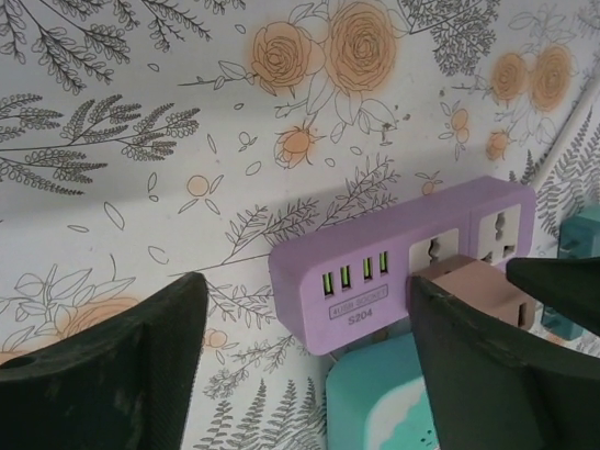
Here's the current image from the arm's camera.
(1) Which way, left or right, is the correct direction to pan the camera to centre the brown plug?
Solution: right
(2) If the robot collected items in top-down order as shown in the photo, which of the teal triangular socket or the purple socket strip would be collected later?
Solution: the teal triangular socket
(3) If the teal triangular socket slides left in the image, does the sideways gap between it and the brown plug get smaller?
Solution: no
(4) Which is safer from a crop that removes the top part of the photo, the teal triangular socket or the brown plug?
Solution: the teal triangular socket
